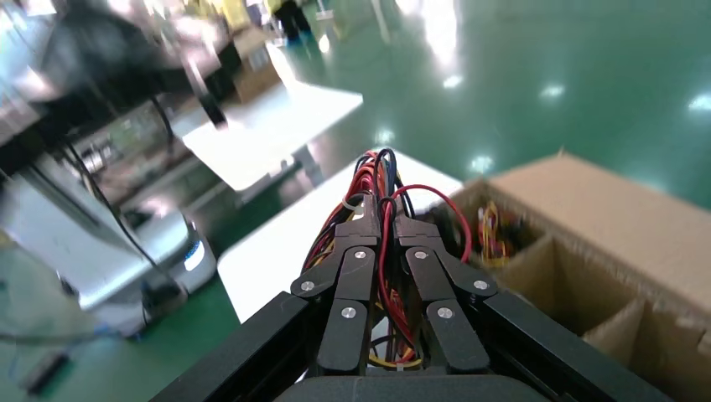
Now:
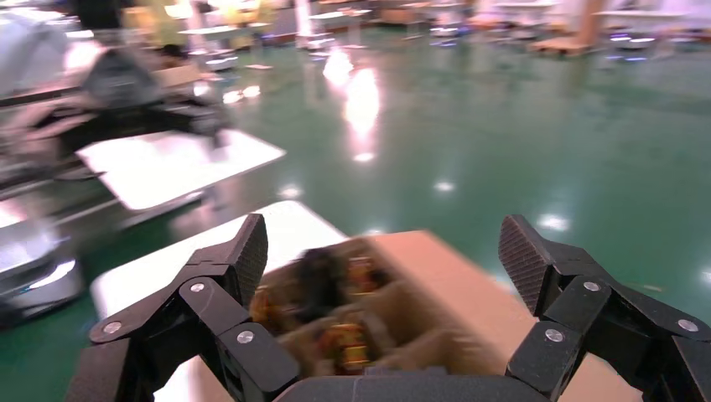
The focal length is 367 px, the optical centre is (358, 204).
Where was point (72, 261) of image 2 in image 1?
[206, 242]
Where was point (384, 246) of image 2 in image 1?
[519, 187]
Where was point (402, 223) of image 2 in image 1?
[512, 148]
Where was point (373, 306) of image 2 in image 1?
[517, 279]
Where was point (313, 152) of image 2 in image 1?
[397, 90]
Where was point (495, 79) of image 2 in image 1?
out of view
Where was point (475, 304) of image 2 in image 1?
[684, 257]
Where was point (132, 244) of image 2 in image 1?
[248, 218]
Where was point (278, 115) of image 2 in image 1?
[354, 60]
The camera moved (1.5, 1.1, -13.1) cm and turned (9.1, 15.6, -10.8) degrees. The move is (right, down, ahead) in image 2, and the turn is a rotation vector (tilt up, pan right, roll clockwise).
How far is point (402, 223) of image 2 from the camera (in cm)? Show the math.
Same point in image 1: (512, 148)
Lens distortion: small
Without the rotation = (512, 148) rotated by (-9.1, -15.6, 10.8) degrees = (406, 227)
Shift in x = 406 − 402 = 4 px, too small to triangulate
Depth by eye ≈ 217.1 cm
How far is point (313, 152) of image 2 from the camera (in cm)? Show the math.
Same point in image 1: (397, 90)
Lens distortion: small
Without the rotation = (397, 90) rotated by (-9.1, -15.6, 10.8) degrees = (312, 151)
Shift in x = 312 − 313 = -1 px, too small to triangulate
Depth by eye ≈ 300.2 cm
